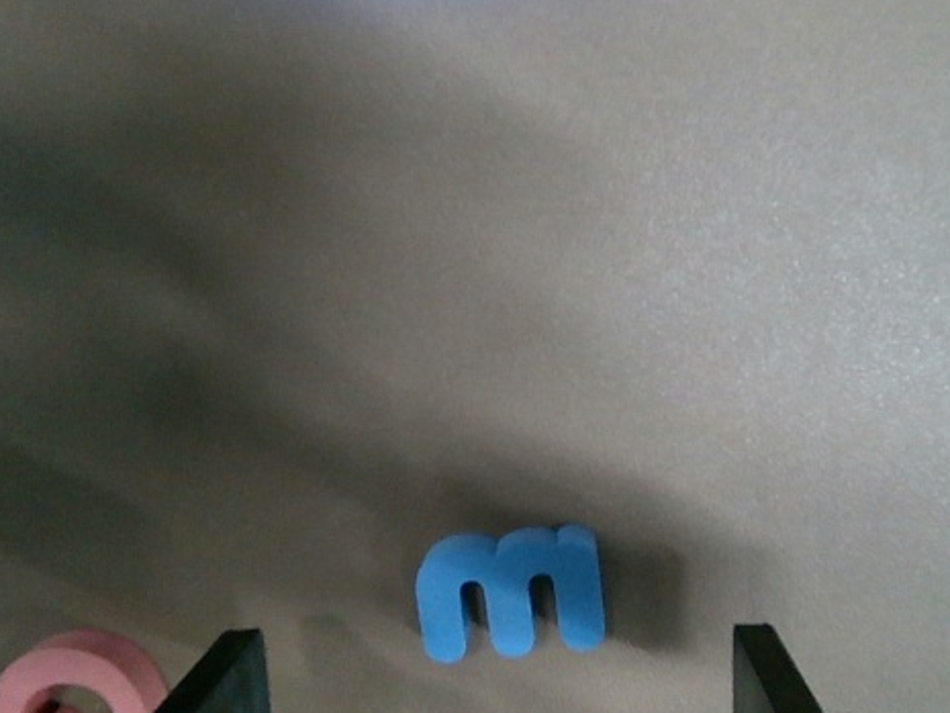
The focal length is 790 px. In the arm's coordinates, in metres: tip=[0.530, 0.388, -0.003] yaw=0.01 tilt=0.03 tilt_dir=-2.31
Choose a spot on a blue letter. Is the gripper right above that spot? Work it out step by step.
Blue letter: pixel (501, 566)
Where the gripper would land: (502, 638)
Offset right in the picture ≈ 0.000 m
Offset up in the picture ≈ 0.019 m
Picture right, in the arm's axes = (cos(yaw), sin(yaw)) = (cos(0.01), sin(0.01)) = (1.000, 0.010)
Picture up, in the arm's axes = (-sin(yaw), cos(yaw)) = (-0.010, 1.000)
Move = offset right × picture right + offset up × picture up = 0.000 × (1.000, 0.010) + 0.019 × (-0.010, 1.000) = (0.000, 0.019) m
Target = tip + move = (0.530, 0.388) + (0.000, 0.019) = (0.530, 0.407) m
Length of the move = √(0.000² + 0.019²) = 0.019 m
Lined up (within 0.02 m)? 0.019 < 0.02, so yes
